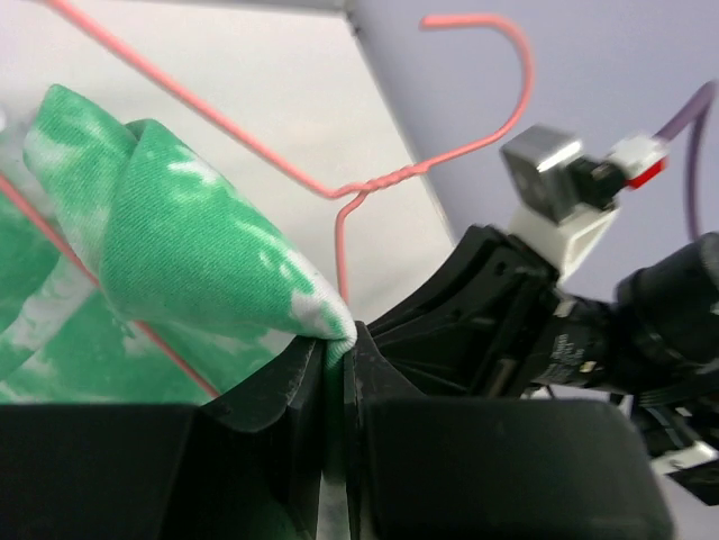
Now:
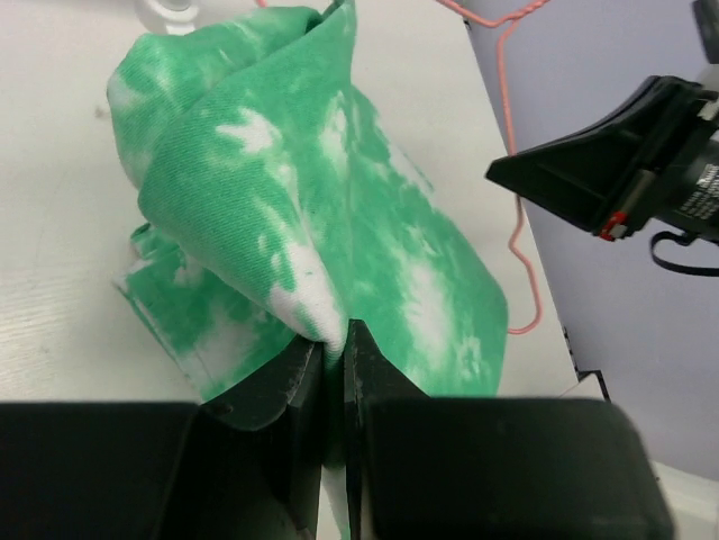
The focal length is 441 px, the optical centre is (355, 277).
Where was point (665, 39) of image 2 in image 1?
[561, 43]
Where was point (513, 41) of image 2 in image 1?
[409, 46]
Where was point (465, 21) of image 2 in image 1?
[354, 30]
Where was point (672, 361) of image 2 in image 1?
hidden
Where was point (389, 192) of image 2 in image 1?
hidden
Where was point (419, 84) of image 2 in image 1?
[310, 123]
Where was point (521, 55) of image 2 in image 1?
[420, 61]
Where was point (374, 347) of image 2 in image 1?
on the gripper
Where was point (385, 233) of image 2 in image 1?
hidden
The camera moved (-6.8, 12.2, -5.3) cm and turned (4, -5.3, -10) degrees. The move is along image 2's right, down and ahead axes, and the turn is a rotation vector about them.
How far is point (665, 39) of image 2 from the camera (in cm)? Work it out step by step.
Match in image 1: (561, 43)
Lens distortion: small
Without the rotation = (561, 43) rotated by (-4, 5.3, 10) degrees = (642, 113)
Parallax in y = 113 - 39 = 74 px
Pixels from centre = 113 - 277 = -164 px
Depth = (focal length × move down - pixels from centre × move ahead) / parallax = (441 × 12.2 - (-164) × (-5.3)) / 74 = (5380.2 - 869.2) / 74 = 4511 / 74 = 61.0 cm
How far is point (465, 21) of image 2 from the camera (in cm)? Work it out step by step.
Match in image 1: (354, 30)
Lens distortion: small
Without the rotation = (354, 30) rotated by (-4, 5.3, 10) degrees = (433, 74)
Parallax in y = 74 - 21 = 53 px
Pixels from centre = 74 - 277 = -203 px
Depth = (focal length × move down - pixels from centre × move ahead) / parallax = (441 × 12.2 - (-203) × (-5.3)) / 53 = (5380.2 - 1075.9) / 53 = 4304.3 / 53 = 81.2 cm
